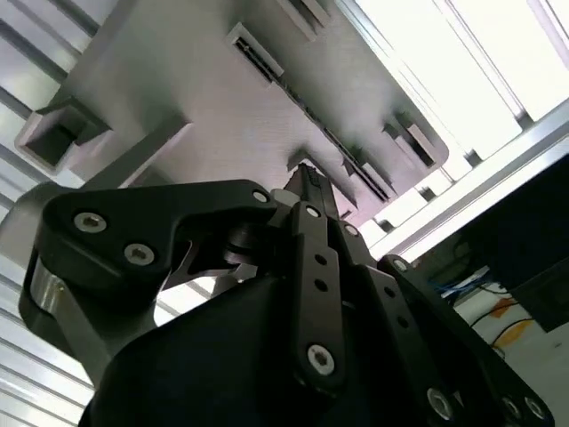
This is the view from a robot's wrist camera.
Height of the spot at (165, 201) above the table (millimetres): 158
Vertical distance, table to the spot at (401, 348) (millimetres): 187
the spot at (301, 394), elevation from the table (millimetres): 202
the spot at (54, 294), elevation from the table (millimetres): 184
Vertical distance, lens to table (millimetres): 240
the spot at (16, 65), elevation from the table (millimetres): 0
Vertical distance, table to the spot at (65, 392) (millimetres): 0
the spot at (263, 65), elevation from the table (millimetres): 30
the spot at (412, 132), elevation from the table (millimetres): 29
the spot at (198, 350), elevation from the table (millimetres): 197
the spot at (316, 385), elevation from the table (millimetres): 202
